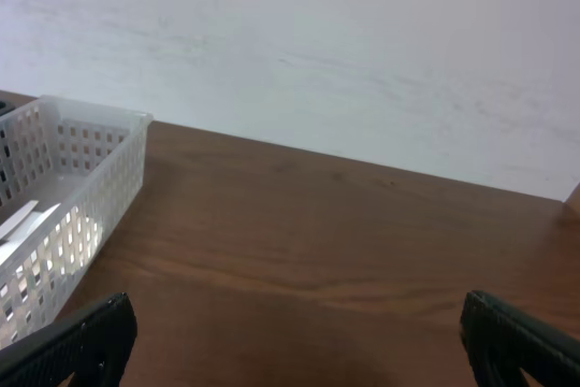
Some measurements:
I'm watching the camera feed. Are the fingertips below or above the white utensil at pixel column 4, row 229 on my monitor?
below
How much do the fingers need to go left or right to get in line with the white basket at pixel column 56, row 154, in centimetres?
left 27.5 centimetres
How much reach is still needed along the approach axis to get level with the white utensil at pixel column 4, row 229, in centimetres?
roughly 20.3 centimetres
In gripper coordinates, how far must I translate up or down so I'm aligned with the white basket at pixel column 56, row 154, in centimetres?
down 5.6 centimetres
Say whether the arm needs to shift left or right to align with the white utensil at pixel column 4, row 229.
left
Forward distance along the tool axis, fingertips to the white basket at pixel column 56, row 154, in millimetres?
roughly 310 millimetres
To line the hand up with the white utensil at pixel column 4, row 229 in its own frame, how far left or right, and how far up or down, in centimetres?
left 26.7 centimetres, then down 9.4 centimetres
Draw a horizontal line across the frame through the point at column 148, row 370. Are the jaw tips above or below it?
above
